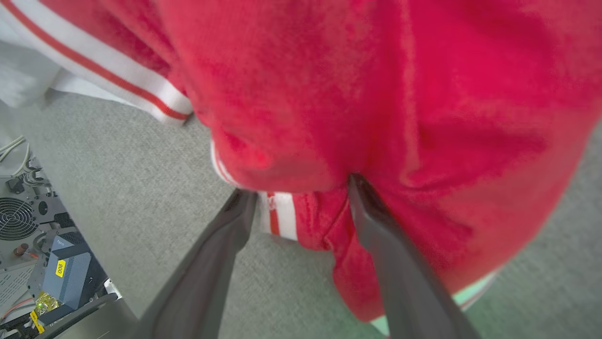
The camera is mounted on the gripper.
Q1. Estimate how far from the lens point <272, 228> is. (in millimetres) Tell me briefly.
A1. 97 millimetres or so.

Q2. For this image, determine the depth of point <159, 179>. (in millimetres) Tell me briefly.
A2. Somewhere near 106 millimetres.

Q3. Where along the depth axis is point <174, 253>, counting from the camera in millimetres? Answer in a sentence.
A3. I'd say 108 millimetres.

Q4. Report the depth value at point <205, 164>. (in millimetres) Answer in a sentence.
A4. It's 100 millimetres away.

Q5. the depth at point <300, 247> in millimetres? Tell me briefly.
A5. Roughly 95 millimetres.

